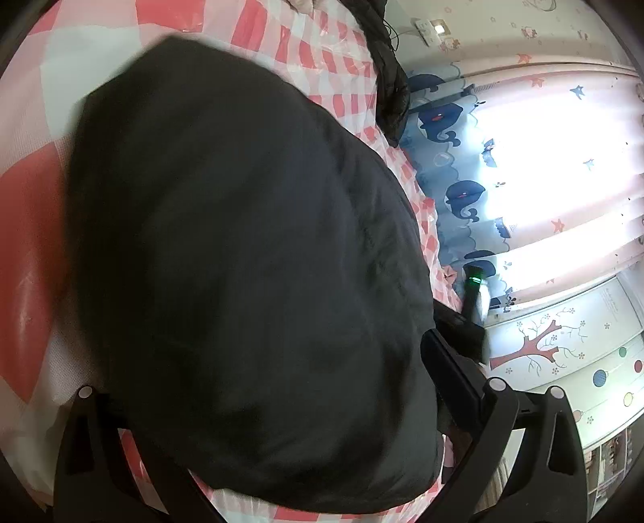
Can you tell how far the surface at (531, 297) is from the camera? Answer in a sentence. The estimated depth of the surface at (531, 297) from the camera is 127.7 centimetres.
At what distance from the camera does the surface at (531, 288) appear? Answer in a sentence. The z-distance from the camera to the surface at (531, 288) is 123.3 centimetres.
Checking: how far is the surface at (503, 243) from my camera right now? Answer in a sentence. The z-distance from the camera to the surface at (503, 243) is 112.6 centimetres.
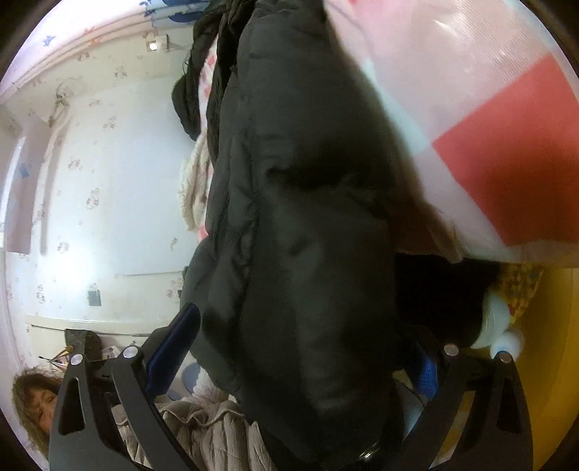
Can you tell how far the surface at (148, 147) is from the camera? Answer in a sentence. The estimated depth of the surface at (148, 147) from the camera is 100.3 centimetres.
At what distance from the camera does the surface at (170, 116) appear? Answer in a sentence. The z-distance from the camera to the surface at (170, 116) is 106.2 centimetres.
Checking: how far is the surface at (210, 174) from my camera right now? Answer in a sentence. The z-distance from the camera to the surface at (210, 174) is 74.8 centimetres.
